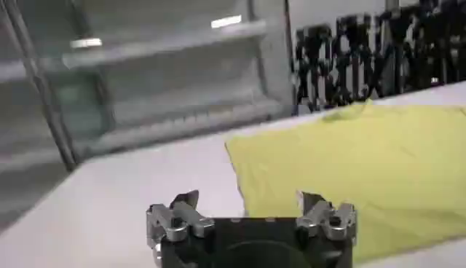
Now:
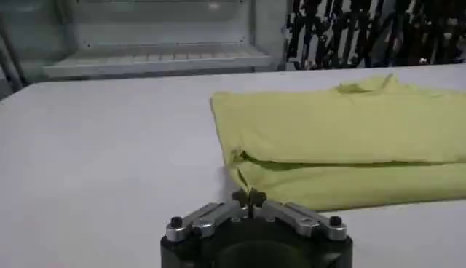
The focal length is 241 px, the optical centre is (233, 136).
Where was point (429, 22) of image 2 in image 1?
[432, 45]
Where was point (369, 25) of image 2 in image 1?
[372, 58]
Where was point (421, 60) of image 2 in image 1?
[433, 80]
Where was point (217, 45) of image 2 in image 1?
[233, 100]
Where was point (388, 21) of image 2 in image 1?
[389, 51]
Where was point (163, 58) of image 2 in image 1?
[187, 120]
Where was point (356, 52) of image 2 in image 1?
[365, 83]
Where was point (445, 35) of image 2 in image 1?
[452, 53]
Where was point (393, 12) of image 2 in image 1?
[392, 42]
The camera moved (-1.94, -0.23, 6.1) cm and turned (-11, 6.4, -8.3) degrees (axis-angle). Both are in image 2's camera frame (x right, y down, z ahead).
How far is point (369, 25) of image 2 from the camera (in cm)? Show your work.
In image 1: (372, 58)
Lens distortion: small
Without the rotation = (372, 58) rotated by (11, -6.4, 8.3) degrees = (360, 30)
Shift in x = 360 - 369 = -9 px, too small to triangulate
Depth ≈ 138.7 cm
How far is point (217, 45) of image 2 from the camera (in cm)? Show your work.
In image 1: (233, 100)
Lens distortion: small
Without the rotation = (233, 100) rotated by (11, -6.4, 8.3) degrees = (214, 49)
Shift in y = 49 - 45 = 4 px, too small to triangulate
Depth ≈ 128.8 cm
